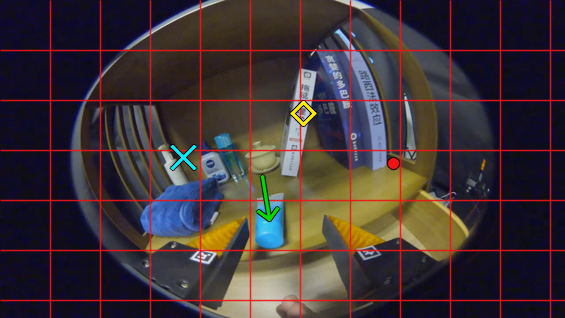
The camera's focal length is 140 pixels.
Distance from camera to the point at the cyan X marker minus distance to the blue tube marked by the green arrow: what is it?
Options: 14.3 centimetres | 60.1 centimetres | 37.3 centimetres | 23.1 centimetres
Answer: 23.1 centimetres
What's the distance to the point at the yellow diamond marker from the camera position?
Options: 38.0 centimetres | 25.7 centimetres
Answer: 25.7 centimetres
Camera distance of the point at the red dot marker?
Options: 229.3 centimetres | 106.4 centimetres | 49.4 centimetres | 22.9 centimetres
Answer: 22.9 centimetres
